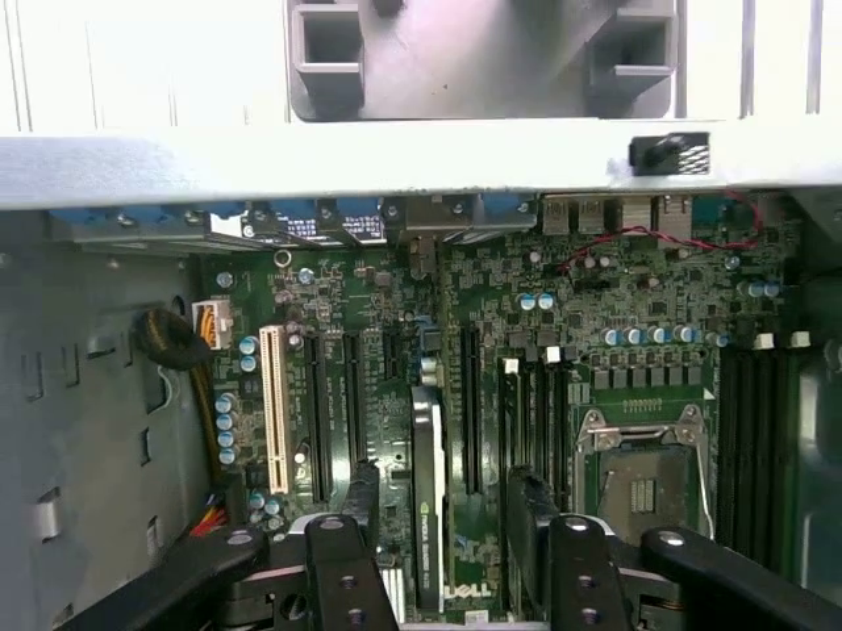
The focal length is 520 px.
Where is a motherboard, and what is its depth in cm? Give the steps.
Pixel: (557, 347)
Edge pixels: (217, 437), (721, 389)
Span in pixels = √((721 - 217)² + (437 - 389)²) = 506 px
True span ≈ 27.5 cm
Depth = focal length × true span / span in pixels = 520 × 27.5 / 506 = 28.3 cm
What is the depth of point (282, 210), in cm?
15.0
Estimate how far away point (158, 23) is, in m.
0.275
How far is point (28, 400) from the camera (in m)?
0.147
